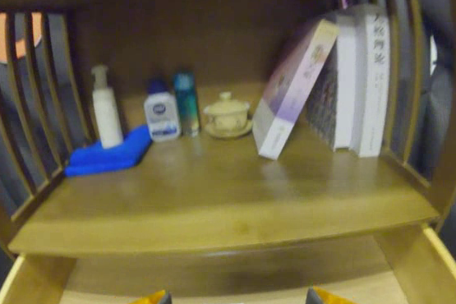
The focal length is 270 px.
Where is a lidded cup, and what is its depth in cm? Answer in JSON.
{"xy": [227, 114], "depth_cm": 44.7}
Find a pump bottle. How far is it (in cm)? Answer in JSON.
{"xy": [106, 108], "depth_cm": 46.2}
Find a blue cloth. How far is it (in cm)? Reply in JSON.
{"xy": [109, 155], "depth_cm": 41.8}
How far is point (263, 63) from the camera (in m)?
0.47
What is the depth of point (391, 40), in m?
0.26
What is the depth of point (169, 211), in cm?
30.2
